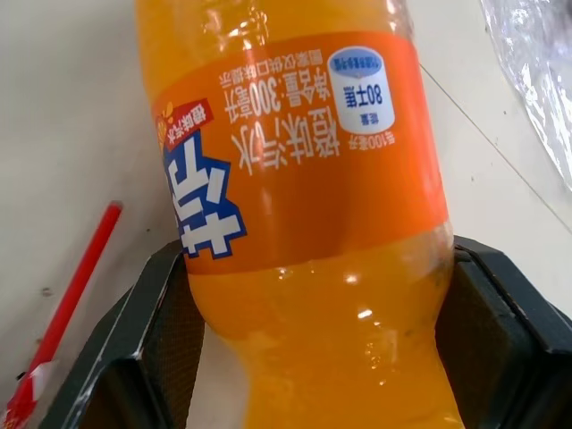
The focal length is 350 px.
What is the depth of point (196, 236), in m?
0.07
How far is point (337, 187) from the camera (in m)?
0.06
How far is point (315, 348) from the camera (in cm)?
6.6
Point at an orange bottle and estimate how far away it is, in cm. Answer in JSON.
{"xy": [304, 179], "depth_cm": 6.2}
